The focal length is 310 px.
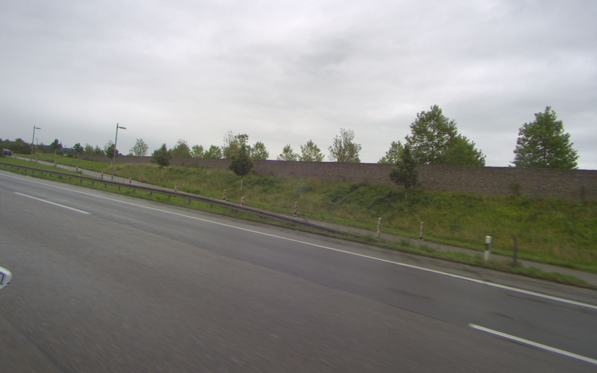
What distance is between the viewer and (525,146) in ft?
99.7

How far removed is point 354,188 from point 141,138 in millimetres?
64244

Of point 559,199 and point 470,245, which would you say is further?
point 559,199

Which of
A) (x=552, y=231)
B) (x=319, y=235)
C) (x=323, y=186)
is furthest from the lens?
(x=323, y=186)

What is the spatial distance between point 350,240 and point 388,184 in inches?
682

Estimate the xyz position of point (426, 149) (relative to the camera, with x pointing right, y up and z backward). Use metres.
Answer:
(14.33, 4.98, -34.71)

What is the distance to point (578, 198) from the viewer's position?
2032 centimetres

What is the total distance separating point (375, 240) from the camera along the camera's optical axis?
495 inches

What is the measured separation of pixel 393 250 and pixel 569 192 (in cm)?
1756

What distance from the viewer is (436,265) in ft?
30.5

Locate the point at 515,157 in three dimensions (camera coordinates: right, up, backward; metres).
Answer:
(21.29, 3.60, -30.29)

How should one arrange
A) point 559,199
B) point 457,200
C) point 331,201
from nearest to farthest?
point 559,199, point 457,200, point 331,201

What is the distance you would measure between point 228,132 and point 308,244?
42.4 metres

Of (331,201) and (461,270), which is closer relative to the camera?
(461,270)

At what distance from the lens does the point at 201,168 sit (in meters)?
51.3

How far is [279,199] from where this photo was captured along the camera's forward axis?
1285 inches

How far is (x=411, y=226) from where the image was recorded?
22350mm

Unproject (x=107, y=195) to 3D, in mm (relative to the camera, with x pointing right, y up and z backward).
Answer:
(-11772, -42, -18801)

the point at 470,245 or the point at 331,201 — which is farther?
the point at 331,201

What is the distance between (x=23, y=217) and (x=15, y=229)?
1.70 m

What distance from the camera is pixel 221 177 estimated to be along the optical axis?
43377 millimetres

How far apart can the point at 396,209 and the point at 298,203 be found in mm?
9855

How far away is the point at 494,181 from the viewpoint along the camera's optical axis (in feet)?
76.8
